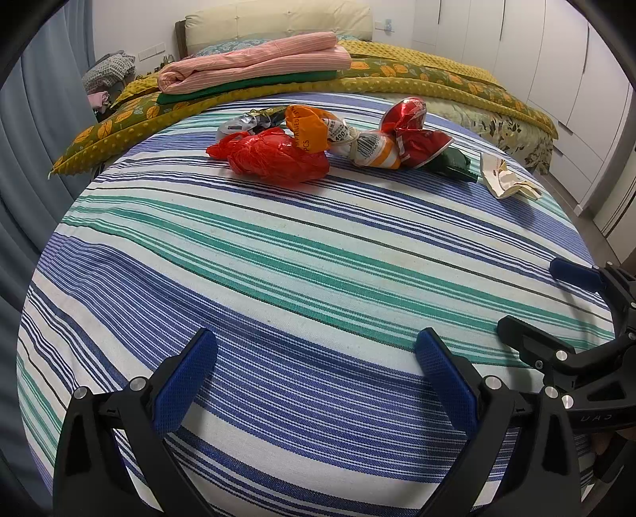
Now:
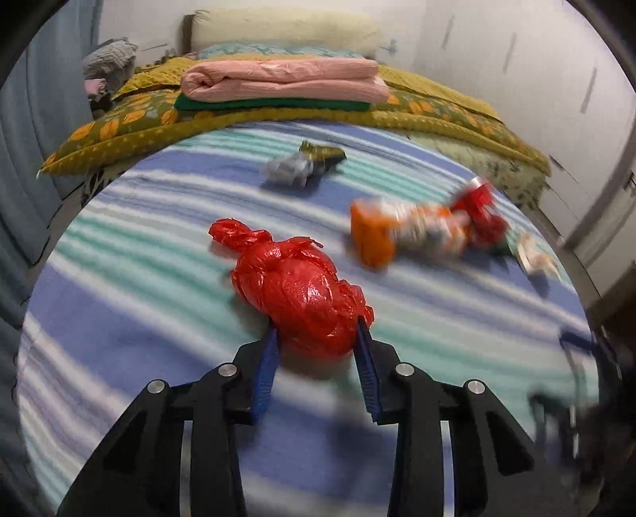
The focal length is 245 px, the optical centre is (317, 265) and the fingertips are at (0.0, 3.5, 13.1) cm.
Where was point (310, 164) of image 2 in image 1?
[254, 119]
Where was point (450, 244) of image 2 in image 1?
[382, 157]
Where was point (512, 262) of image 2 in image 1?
[479, 188]
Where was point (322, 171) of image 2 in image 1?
[269, 125]
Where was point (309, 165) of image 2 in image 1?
[253, 120]
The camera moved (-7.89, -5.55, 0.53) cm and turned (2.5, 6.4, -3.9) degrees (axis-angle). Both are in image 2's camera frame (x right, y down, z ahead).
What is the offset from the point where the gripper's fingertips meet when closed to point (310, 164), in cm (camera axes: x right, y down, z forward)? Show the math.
Match in image 1: (254, 119)
Lens distortion: too large to triangulate
Depth ≈ 20.3 cm
Right of the camera ≈ -0.7 cm
Down from the camera ≈ -9.0 cm
Offset = (right, down, depth) - fingertips = (-0.7, -9.0, 20.3) - (0.0, 3.5, 13.1) = (-0.7, -12.5, 7.2) cm
Is that point where the fingertips would close? no
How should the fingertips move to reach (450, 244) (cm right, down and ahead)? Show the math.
Match in image 1: (382, 157)
Lens distortion: too large to triangulate
Depth ≈ 17.3 cm
Right of the camera ≈ 10.5 cm
Down from the camera ≈ -1.7 cm
Offset = (right, down, depth) - fingertips = (10.5, -1.7, 17.3) - (0.0, 3.5, 13.1) = (10.5, -5.2, 4.2) cm
Is that point where the fingertips would close? no
